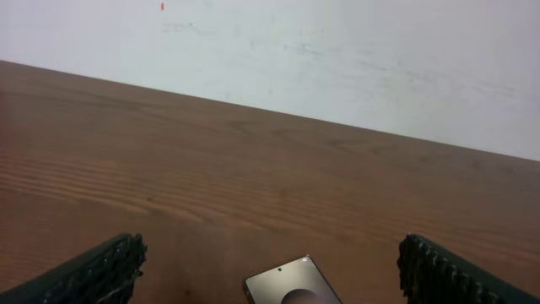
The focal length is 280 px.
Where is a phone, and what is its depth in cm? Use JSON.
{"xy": [293, 284], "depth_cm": 26.2}
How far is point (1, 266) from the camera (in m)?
0.23
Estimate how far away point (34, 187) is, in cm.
30.9
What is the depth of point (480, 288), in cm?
6.3
